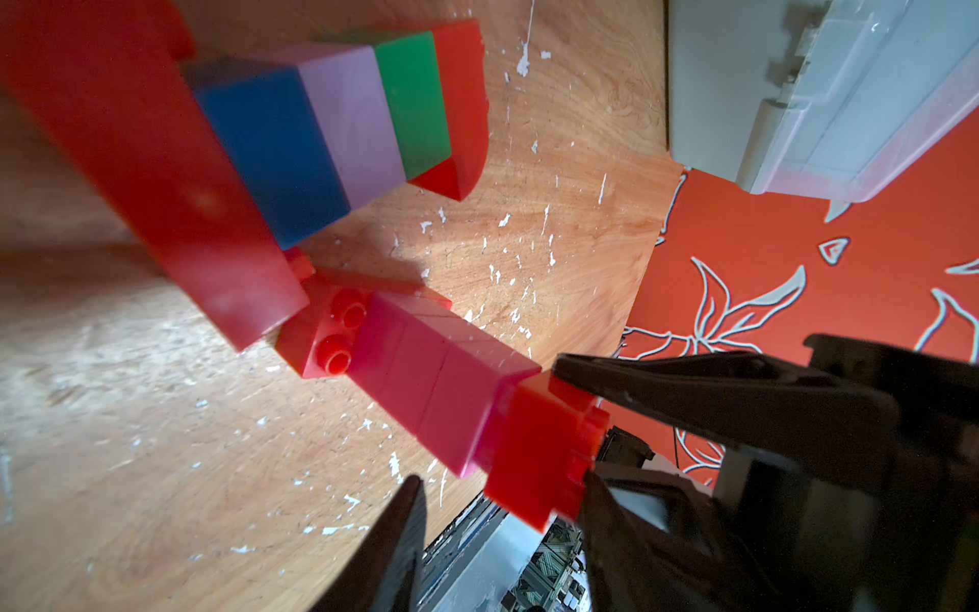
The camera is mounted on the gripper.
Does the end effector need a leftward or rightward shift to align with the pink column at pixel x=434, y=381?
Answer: Left.
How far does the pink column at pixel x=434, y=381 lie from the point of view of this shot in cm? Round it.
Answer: 10 cm.
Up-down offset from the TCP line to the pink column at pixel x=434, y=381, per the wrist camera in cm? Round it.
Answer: 2 cm up.
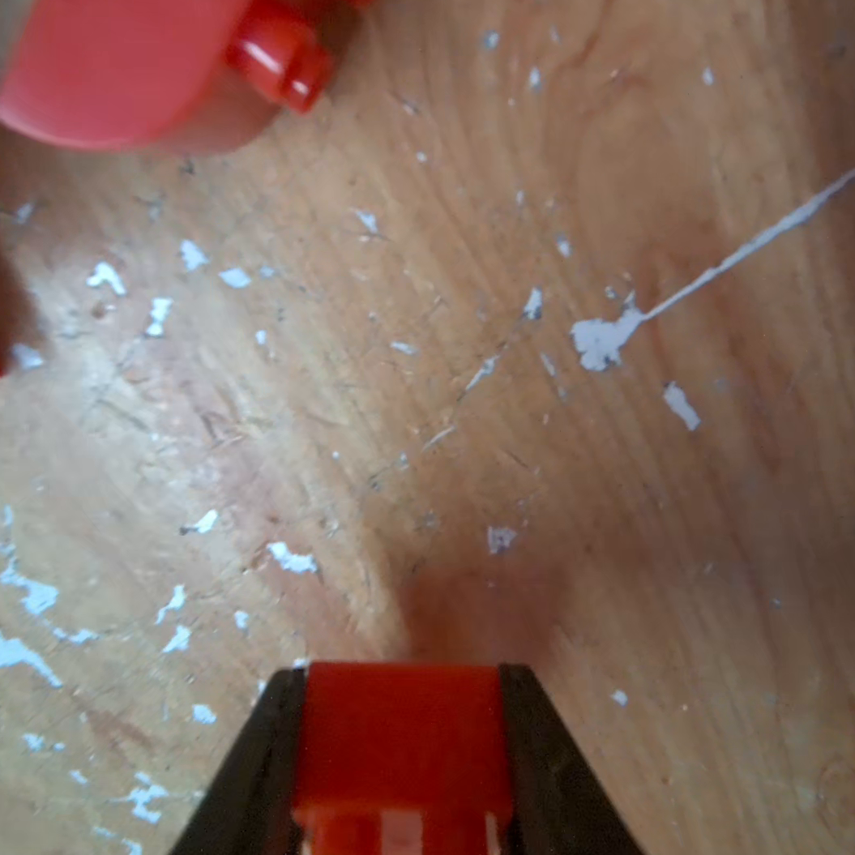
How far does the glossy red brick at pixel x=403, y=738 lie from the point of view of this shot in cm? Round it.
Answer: 8 cm.
